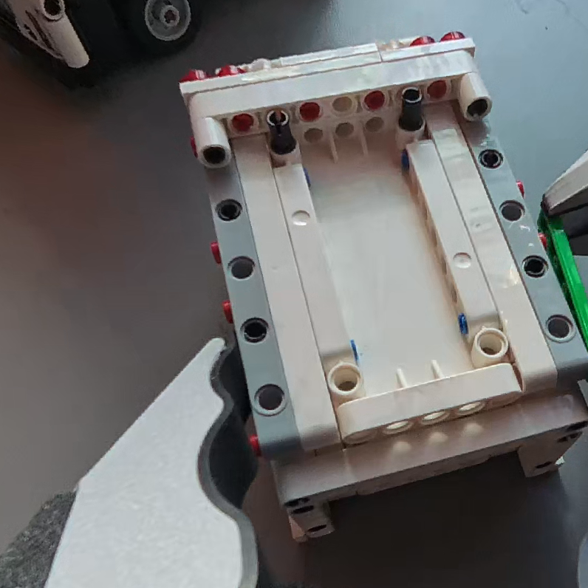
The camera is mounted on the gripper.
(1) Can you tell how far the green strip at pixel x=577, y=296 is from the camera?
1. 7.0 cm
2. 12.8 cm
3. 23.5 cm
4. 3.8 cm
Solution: 2
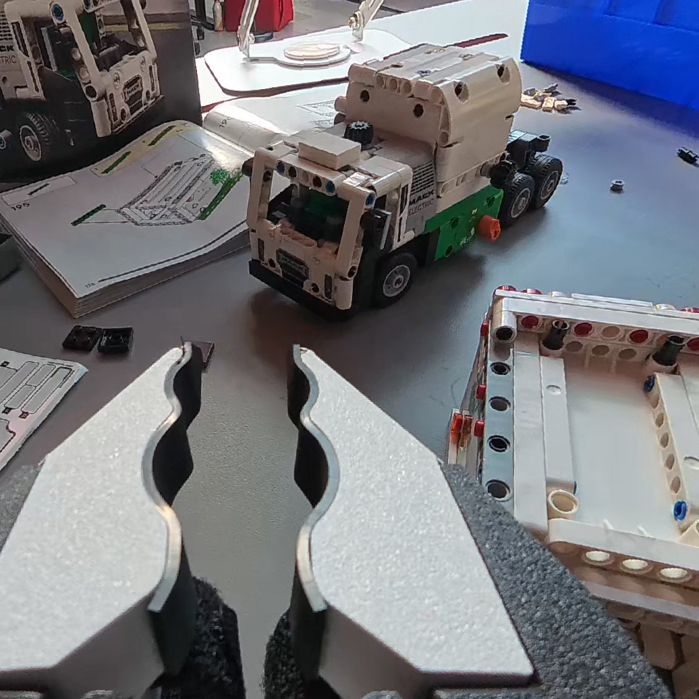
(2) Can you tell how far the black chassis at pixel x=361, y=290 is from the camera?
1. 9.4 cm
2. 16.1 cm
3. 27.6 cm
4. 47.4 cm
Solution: 3
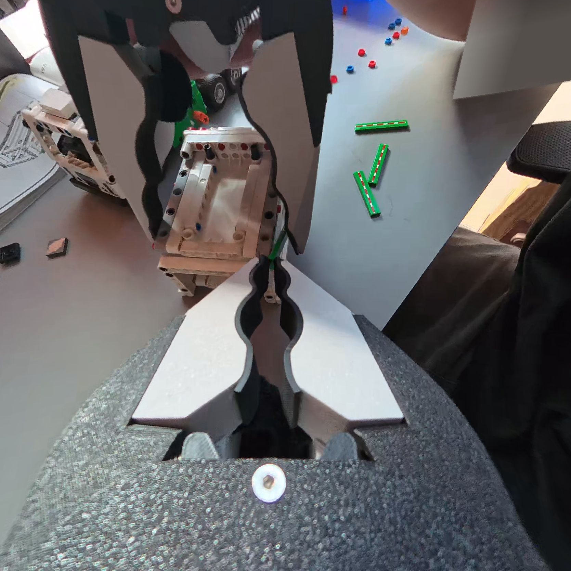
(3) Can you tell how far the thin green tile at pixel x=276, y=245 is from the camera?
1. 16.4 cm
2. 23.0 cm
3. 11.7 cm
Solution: 1
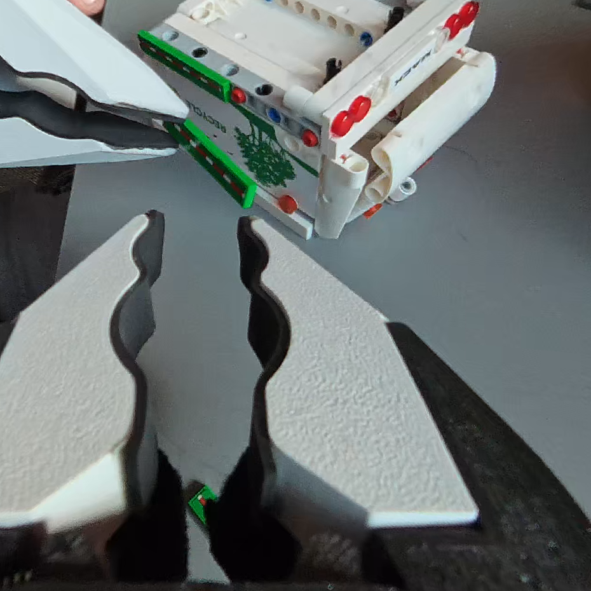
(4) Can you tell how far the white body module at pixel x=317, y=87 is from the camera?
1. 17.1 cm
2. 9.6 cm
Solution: 1
